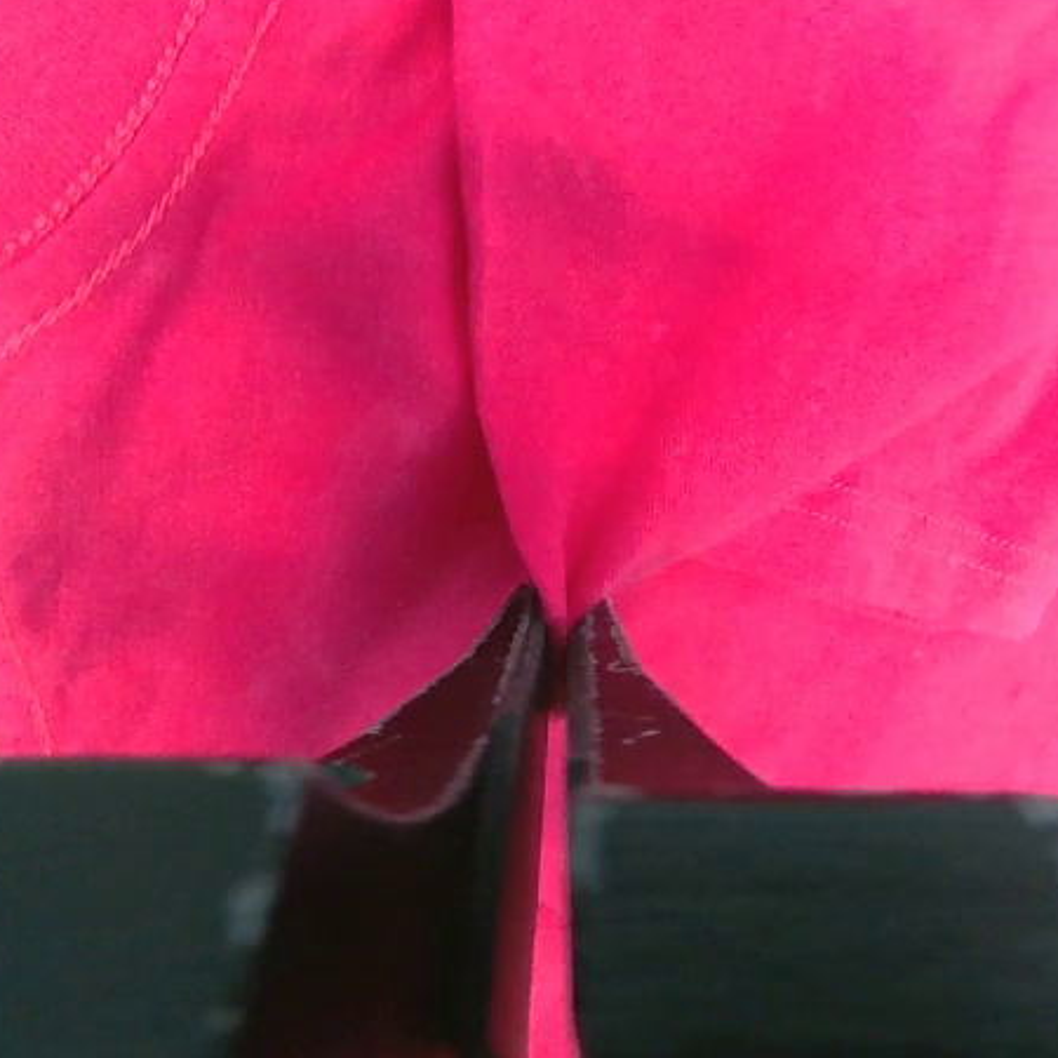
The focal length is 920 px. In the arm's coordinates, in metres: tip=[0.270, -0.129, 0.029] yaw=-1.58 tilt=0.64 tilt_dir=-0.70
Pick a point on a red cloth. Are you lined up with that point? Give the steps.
Red cloth: at (856, 304)
Where the gripper would land if it went straight down: (538, 577)
Error right in the picture ≈ 0.056 m
Error up in the picture ≈ 0.044 m
Picture right, in the arm's axes = (cos(yaw), sin(yaw)) = (cos(-1.58), sin(-1.58)) = (-0.009, -1.000)
Picture up, in the arm's axes = (-sin(yaw), cos(yaw)) = (1.000, -0.009)
Move = error right × picture right + error up × picture up = 0.056 × (-0.009, -1.000) + 0.044 × (1.000, -0.009) = (0.043, -0.056) m
Target = tip + move = (0.270, -0.129) + (0.043, -0.056) = (0.313, -0.185) m
Length of the move = √(0.043² + (-0.056)²) = 0.071 m
Lined up (within 0.02 m)? 0.071 ≥ 0.02, so no
